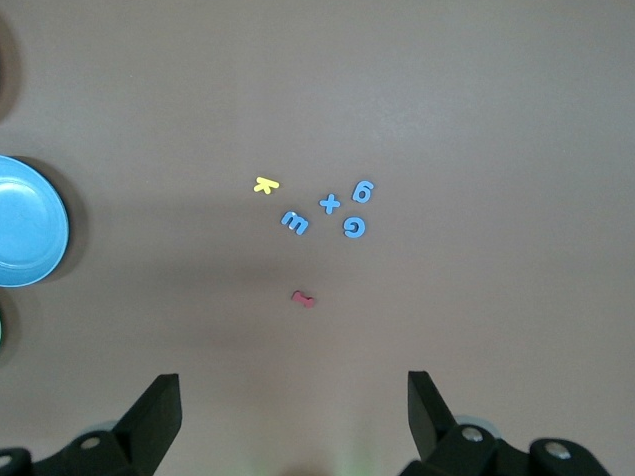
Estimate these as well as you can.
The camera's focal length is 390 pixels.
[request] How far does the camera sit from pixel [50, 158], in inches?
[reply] It's roughly 22.4 inches from the lens.
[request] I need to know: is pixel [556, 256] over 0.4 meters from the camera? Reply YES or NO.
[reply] YES
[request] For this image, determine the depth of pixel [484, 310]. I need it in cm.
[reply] 60.8 centimeters, roughly.
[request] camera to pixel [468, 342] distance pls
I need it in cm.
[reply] It's roughly 62.0 centimeters from the lens.
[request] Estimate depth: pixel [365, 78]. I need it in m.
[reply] Around 0.537 meters.
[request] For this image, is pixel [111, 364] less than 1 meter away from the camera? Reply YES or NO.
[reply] YES
